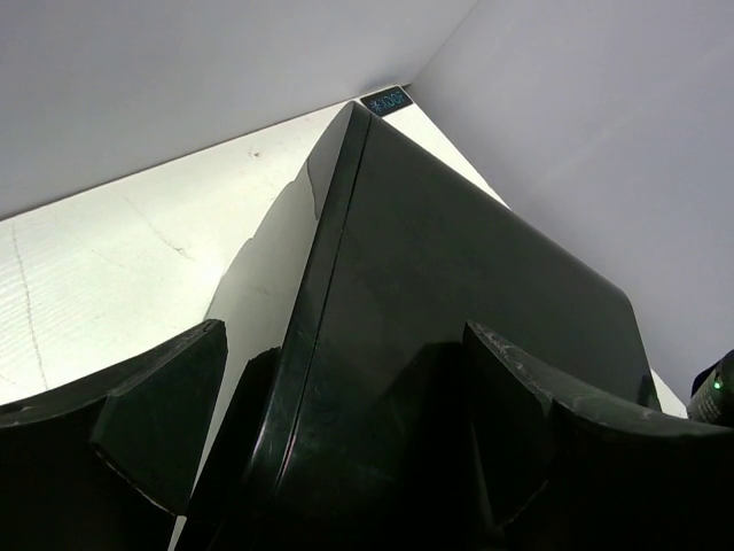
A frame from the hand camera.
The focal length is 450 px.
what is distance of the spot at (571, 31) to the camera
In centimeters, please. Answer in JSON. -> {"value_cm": 55.9}
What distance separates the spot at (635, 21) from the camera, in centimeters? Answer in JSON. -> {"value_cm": 52.4}
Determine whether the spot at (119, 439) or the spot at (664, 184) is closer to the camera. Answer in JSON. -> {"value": "spot at (119, 439)"}
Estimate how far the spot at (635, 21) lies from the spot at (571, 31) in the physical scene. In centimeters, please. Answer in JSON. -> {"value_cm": 6.9}
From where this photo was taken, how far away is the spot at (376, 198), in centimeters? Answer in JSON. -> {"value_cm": 15.8}
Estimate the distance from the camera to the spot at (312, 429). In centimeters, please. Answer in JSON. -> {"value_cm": 10.7}
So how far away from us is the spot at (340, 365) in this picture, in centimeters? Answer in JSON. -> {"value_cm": 11.9}
